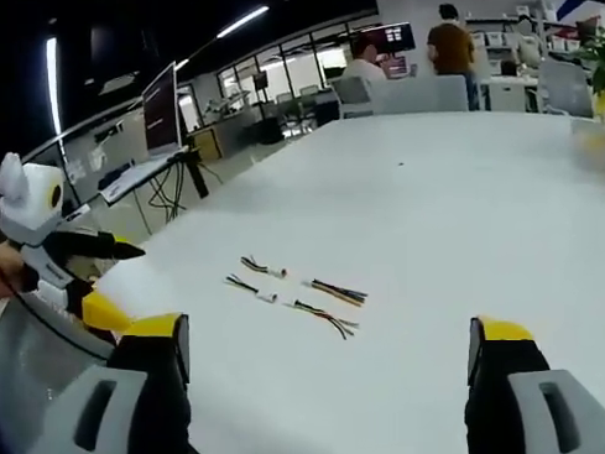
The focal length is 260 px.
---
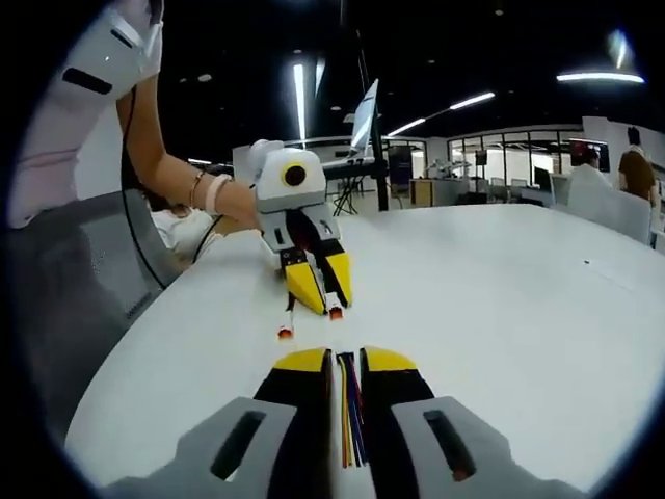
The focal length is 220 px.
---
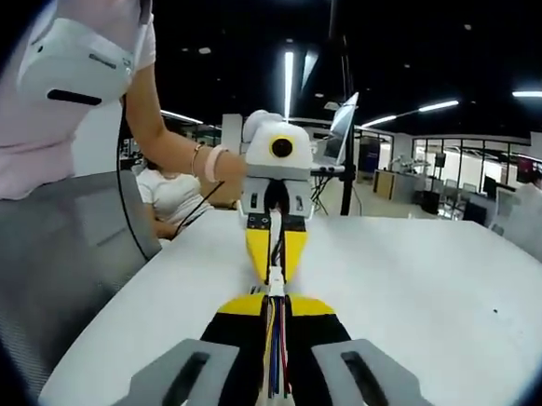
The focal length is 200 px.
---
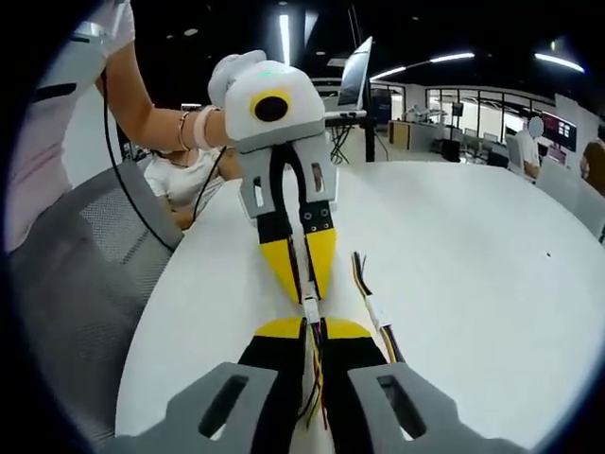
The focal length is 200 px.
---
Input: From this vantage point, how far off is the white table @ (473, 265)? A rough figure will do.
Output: 0.2 metres
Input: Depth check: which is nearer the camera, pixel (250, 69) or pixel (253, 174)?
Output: pixel (250, 69)
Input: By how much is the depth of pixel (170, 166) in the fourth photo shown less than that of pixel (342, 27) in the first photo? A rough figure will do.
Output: 3.5 metres
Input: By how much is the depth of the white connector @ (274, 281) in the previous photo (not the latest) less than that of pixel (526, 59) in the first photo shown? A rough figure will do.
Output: 2.4 metres
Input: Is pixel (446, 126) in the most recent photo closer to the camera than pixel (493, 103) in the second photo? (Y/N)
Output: N
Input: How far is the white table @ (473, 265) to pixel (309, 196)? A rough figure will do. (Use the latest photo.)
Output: 0.2 metres
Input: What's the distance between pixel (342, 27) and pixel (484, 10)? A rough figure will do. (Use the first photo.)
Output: 2.9 metres
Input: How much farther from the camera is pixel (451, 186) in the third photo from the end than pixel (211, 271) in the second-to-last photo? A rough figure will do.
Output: 4.0 metres
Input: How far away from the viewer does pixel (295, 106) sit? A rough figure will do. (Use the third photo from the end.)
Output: 3.5 metres
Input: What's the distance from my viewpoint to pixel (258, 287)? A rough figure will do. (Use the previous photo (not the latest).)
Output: 0.3 metres
